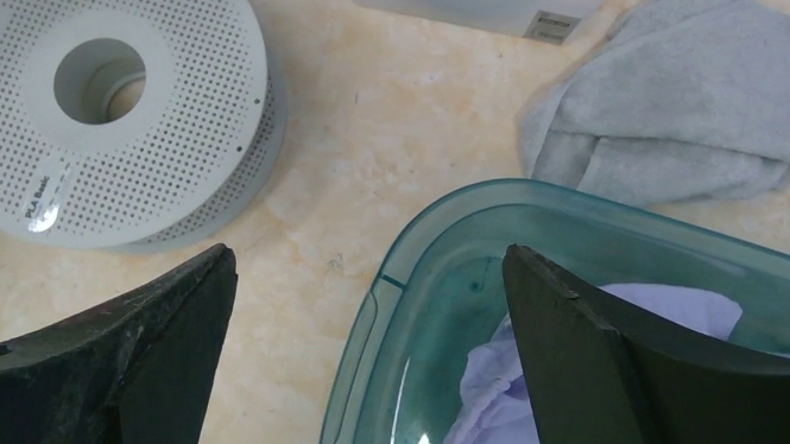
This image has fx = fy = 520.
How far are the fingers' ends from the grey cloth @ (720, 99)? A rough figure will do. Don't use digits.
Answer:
twenty-nine centimetres
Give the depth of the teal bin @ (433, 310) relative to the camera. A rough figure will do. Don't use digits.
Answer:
thirty-four centimetres
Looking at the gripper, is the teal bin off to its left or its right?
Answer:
right
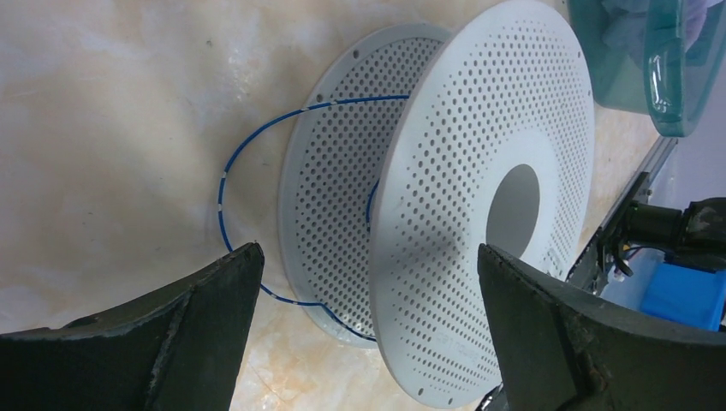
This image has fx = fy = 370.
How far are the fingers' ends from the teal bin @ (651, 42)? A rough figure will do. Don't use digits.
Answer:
twenty-eight centimetres
